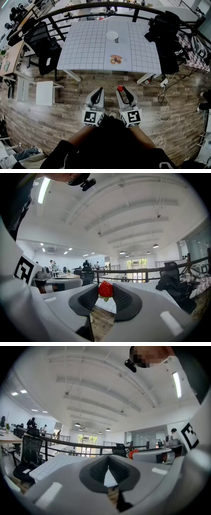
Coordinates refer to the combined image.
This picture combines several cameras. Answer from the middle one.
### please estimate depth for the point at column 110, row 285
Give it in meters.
0.096 m

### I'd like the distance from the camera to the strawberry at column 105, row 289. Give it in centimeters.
9.2 cm

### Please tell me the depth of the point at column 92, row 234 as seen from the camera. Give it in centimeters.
362.9 cm

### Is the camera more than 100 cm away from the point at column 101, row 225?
yep

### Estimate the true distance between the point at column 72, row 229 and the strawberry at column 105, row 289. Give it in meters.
3.602 m

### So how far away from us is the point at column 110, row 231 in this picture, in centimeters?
367.1 cm

